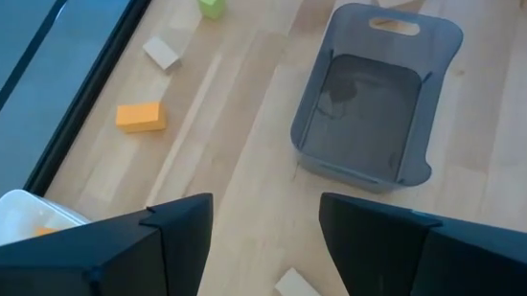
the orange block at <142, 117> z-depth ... 16.5 inches
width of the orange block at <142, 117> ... 1.4 inches
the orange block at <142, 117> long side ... 2.7 inches
